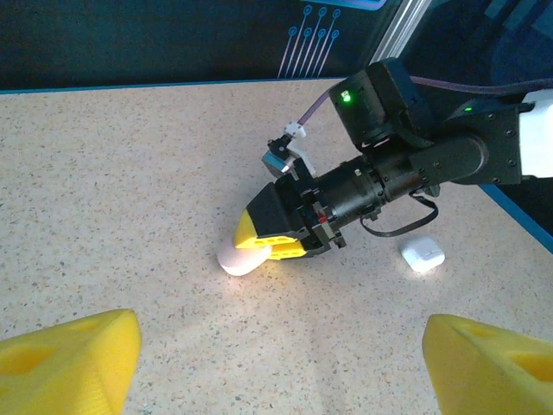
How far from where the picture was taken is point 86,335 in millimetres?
74

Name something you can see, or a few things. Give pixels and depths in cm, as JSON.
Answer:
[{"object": "pale pink charging case", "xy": [235, 258], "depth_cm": 34.4}, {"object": "white case", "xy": [422, 254], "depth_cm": 43.3}]

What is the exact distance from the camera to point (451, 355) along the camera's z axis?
8.0 cm

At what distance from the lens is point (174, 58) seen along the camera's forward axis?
54.1cm

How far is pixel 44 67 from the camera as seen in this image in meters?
0.45

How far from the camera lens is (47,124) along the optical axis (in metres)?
0.41

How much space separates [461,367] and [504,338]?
0.01 meters

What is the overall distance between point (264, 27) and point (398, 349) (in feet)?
1.77

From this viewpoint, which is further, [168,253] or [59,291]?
[168,253]

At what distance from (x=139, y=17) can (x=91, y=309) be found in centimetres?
39.7

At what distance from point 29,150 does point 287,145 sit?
0.961 feet

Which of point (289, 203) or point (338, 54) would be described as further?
point (338, 54)

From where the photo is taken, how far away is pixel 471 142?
0.24 m

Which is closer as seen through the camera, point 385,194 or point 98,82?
point 385,194

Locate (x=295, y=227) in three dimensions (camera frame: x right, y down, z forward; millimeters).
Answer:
(17, 19, 308)

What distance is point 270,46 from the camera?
2.037ft

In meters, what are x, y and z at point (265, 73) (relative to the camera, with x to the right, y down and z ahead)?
(-0.021, -0.265, 0.664)

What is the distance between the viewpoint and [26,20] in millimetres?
404
